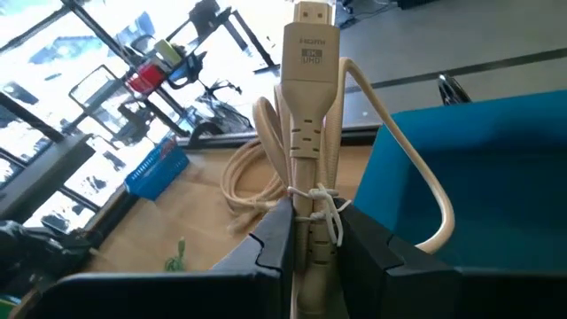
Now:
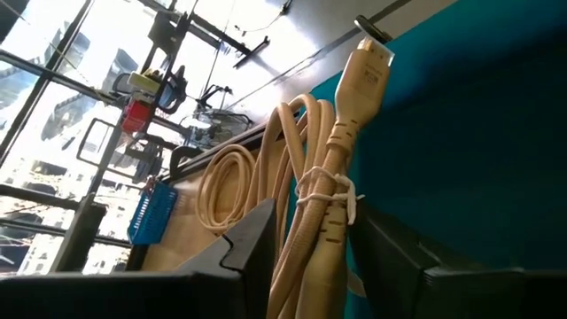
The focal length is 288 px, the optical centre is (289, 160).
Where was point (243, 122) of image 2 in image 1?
[244, 124]
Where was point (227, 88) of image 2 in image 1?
[238, 88]
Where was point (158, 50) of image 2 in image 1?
[188, 26]
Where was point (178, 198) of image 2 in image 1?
[188, 166]
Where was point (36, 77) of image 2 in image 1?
[62, 4]
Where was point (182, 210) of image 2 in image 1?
[190, 177]
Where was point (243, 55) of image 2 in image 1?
[265, 64]
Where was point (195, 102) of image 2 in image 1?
[203, 88]
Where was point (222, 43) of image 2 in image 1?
[249, 46]
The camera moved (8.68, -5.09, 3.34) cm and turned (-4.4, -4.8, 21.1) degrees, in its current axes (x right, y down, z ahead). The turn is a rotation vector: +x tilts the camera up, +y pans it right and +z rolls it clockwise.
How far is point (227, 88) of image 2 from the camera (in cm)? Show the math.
Match in image 1: (238, 88)
Lens distortion: small
With the camera's turn undone = (238, 88) rotated by (4.4, 4.8, -21.1) degrees = (235, 85)
Parallax in x = 235 − 227 = 8 px, too small to triangulate
Depth by eye ≈ 341.1 cm
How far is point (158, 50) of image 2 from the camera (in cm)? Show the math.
Match in image 1: (188, 26)
Lens distortion: small
With the camera's turn undone = (188, 26) rotated by (4.4, 4.8, -21.1) degrees = (166, 45)
Parallax in x = 166 − 158 = 8 px, too small to triangulate
Depth by eye ≈ 292.1 cm
